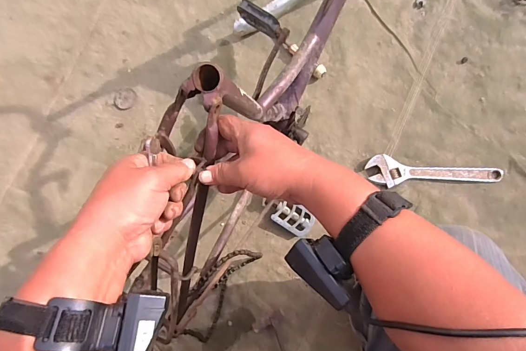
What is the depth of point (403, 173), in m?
0.75
